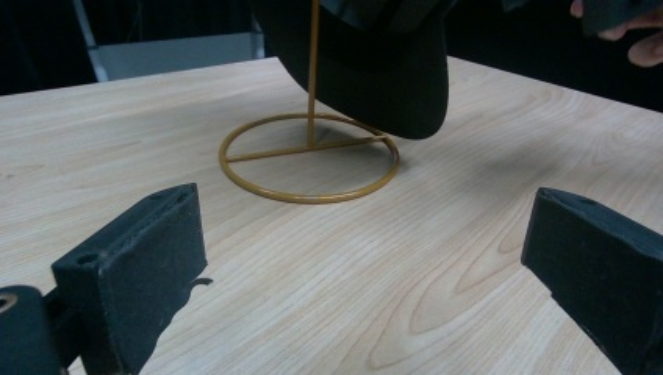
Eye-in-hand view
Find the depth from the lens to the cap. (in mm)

244

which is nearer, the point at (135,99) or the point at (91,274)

point at (91,274)

